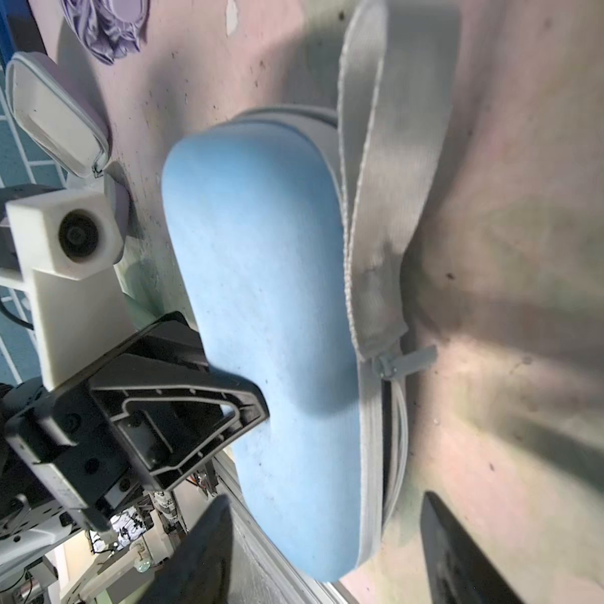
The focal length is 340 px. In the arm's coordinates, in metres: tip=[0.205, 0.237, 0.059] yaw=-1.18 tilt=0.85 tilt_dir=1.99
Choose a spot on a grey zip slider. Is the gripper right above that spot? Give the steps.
Grey zip slider: at (385, 364)
Spot straight below the gripper: (378, 456)
Gap right in the picture: about -0.003 m
Gap up in the picture: about 0.032 m
Picture right, in the arm's axes = (cos(yaw), sin(yaw)) = (cos(-1.18), sin(-1.18)) = (0.381, -0.925)
Picture up, in the arm's axes = (-sin(yaw), cos(yaw)) = (0.925, 0.381)
Move = gap right * picture right + gap up * picture up = -0.003 * (0.381, -0.925) + 0.032 * (0.925, 0.381) = (0.028, 0.015) m
Target = tip + move = (0.205, 0.237) + (0.028, 0.015) = (0.233, 0.252) m
Length of the move = sqrt(0.028^2 + 0.015^2) = 0.032 m
Lined up (within 0.02 m)? 0.032 >= 0.02, so no
